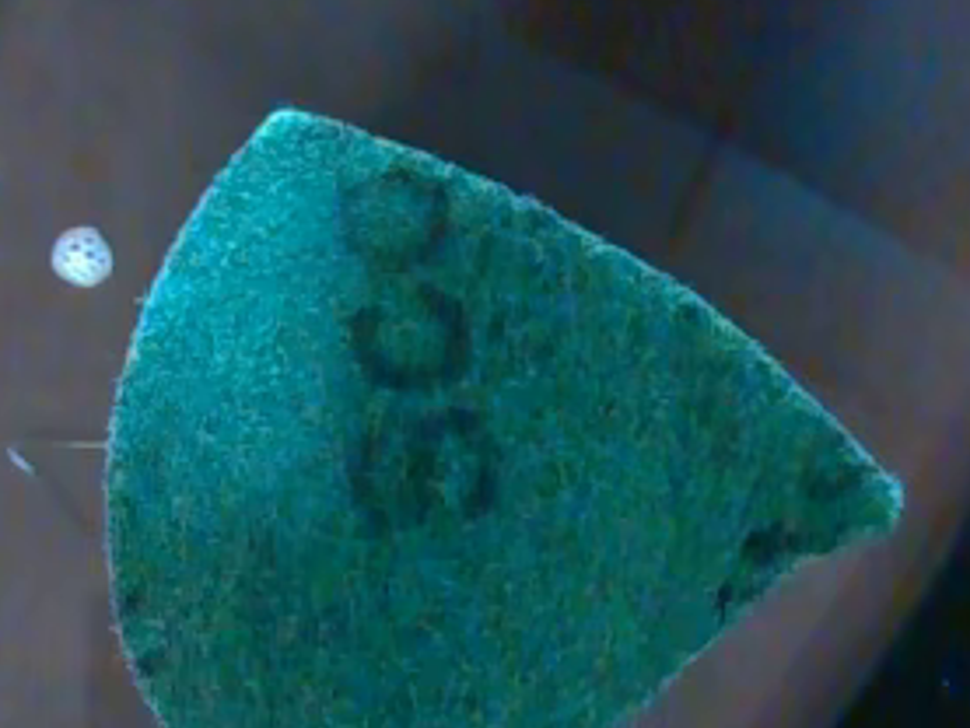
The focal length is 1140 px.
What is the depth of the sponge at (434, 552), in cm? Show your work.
Actual span: about 4.7 cm
Opposite edges: (135, 342), (649, 702)
Span in the image = sqrt((649 - 135)^2 + (702 - 342)^2) = 628 px
Depth = focal length * actual span / span in the image = 1140 * 4.7 / 628 = 8.5 cm
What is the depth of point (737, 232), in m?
0.174
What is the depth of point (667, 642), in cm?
8.5
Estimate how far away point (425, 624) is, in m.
0.082
